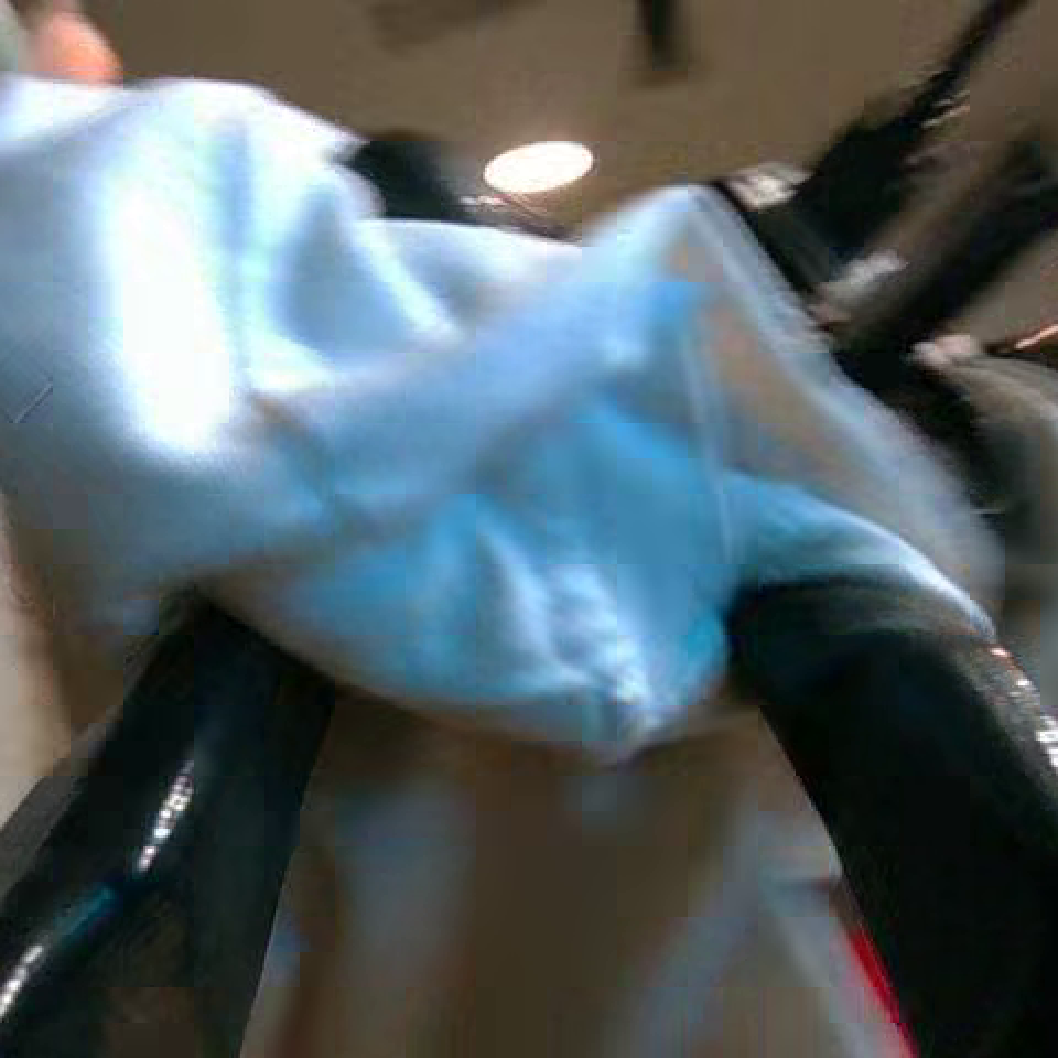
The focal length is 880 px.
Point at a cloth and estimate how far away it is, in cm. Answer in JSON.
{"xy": [488, 468], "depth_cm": 7.2}
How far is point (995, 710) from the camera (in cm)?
6.4
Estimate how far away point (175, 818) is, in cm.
5.9
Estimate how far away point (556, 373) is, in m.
0.074
